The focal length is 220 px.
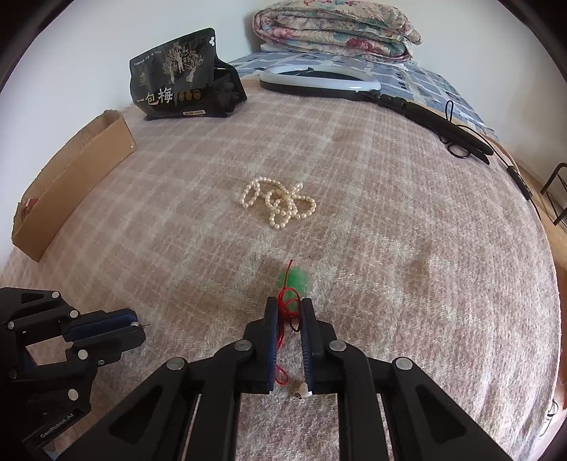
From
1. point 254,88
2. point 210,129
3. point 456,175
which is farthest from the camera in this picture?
point 254,88

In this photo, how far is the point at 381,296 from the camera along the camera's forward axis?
0.129 metres

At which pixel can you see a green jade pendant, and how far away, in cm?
(296, 279), 13.6 cm

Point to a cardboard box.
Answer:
(76, 181)

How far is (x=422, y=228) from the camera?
15.5 cm

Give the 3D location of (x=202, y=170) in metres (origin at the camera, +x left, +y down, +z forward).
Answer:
(0.086, -0.079, 0.205)

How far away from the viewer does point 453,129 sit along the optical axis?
225 mm

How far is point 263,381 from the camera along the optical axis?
6.5cm

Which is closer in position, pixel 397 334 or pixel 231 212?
pixel 397 334

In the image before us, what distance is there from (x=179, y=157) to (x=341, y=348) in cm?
25.4

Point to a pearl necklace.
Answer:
(278, 204)

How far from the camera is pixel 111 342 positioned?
9.2cm

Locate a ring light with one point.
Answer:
(319, 80)

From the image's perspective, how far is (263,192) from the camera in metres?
0.180

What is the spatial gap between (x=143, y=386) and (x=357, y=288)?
0.416 ft

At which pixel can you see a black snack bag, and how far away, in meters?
[177,78], 0.237 meters

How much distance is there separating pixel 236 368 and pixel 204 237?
0.114 m

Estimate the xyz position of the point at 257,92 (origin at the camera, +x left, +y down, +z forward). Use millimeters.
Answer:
(51, -282, 326)

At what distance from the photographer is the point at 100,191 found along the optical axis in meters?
0.211

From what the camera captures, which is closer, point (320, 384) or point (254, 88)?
point (320, 384)

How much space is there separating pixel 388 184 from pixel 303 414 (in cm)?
19.6

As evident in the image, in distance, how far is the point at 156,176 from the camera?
20.8 cm
